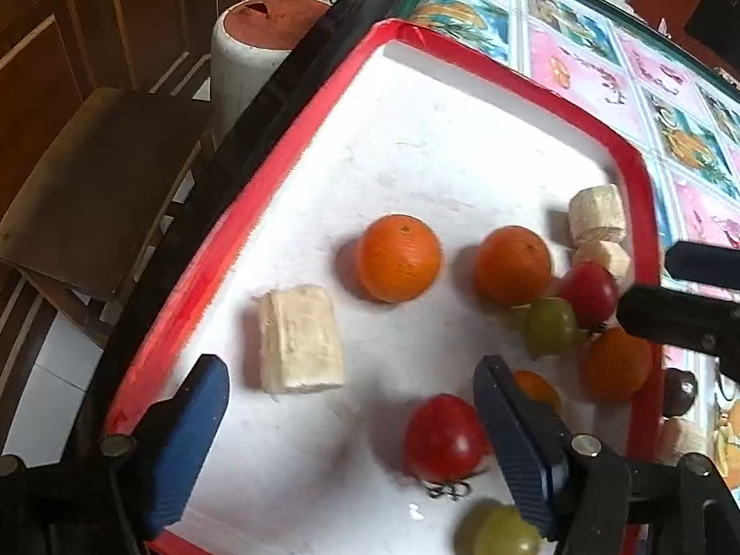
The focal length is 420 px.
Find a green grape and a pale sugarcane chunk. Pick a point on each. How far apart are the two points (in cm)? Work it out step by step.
Green grape: pixel (506, 545), depth ≈ 11.3 cm
Pale sugarcane chunk: pixel (300, 334), depth ≈ 13.3 cm
Difference in the image plane ≈ 10.3 cm
Depth difference = 13.3 - 11.3 = 2.0 cm
Distance = sqrt(difference in the image plane^2 + depth difference^2) = sqrt(10.3^2 + 2.0^2) = 10.5 cm
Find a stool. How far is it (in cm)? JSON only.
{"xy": [79, 226], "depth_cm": 48.3}
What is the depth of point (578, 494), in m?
0.061
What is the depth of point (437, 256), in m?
0.162
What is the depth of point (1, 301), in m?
0.640
